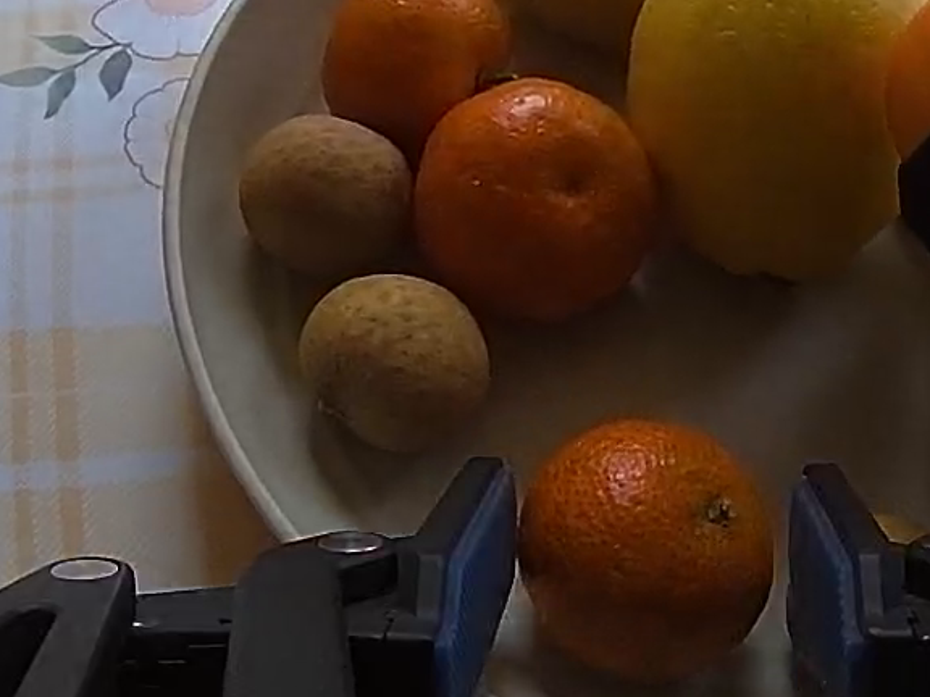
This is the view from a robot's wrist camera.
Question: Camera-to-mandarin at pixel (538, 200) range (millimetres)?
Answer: approximately 185 millimetres

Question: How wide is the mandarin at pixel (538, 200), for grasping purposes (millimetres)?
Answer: approximately 39 millimetres

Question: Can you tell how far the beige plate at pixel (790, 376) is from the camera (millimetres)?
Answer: approximately 212 millimetres

